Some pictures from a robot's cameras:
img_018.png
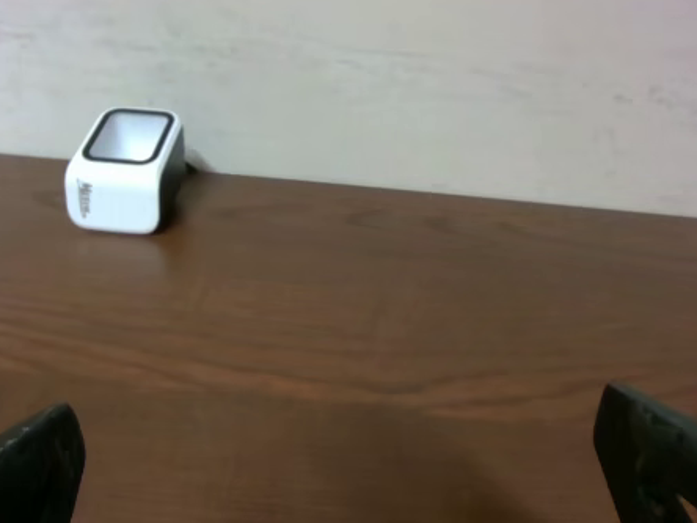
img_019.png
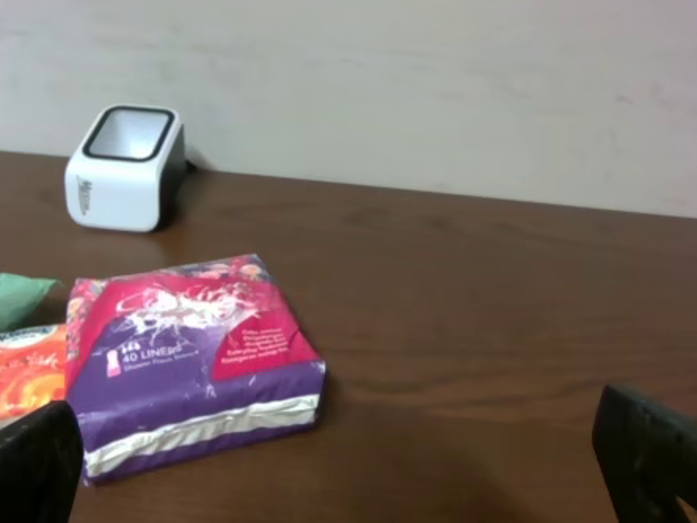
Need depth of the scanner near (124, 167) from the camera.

446 millimeters

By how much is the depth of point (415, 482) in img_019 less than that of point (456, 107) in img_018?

281 millimeters

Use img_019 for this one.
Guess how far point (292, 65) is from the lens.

544 millimeters

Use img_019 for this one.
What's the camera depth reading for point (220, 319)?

283 millimeters

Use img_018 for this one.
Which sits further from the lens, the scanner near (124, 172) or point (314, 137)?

point (314, 137)

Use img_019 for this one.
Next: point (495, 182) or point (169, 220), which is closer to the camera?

point (169, 220)

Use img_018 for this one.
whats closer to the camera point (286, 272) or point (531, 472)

point (531, 472)

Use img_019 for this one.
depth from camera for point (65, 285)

396 millimeters

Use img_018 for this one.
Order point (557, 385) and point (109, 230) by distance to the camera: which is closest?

point (557, 385)

